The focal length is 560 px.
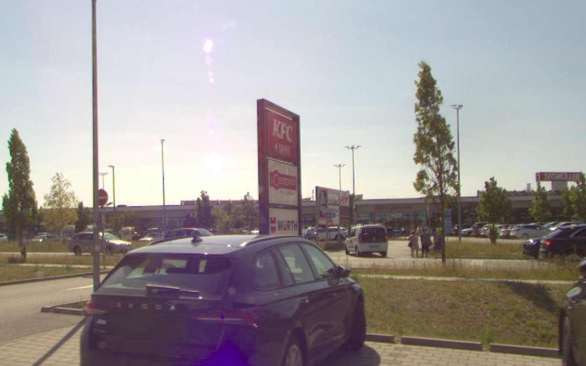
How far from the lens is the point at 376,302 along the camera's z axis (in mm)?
13351

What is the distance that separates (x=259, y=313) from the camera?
4256 millimetres

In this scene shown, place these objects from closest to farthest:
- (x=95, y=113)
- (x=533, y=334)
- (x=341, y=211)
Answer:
(x=95, y=113) → (x=533, y=334) → (x=341, y=211)

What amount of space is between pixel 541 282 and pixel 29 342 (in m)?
14.8

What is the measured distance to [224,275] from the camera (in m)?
4.27

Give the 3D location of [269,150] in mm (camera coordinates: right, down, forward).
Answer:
(-611, -754, 13911)

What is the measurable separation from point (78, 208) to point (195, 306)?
53636 millimetres

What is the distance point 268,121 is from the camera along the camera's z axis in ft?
45.9

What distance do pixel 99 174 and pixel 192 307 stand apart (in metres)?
7.21

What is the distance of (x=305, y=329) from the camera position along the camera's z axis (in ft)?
16.1

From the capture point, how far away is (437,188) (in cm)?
1991

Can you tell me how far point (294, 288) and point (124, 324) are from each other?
1526mm

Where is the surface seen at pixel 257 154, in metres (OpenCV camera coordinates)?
(-0.86, -0.66, 13.64)

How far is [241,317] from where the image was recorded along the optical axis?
413 cm

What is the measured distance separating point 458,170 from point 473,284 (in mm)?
5847

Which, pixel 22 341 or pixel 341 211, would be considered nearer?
pixel 22 341

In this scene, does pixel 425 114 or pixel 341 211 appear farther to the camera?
pixel 341 211

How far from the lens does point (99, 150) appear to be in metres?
10.6

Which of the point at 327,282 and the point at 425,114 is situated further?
the point at 425,114

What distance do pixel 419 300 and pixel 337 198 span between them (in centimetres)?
3373

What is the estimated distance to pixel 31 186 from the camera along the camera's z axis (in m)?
28.7

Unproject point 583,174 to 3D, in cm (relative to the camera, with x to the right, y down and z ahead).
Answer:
(2661, -59, 5692)

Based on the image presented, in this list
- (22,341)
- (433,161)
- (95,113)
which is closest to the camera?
(22,341)
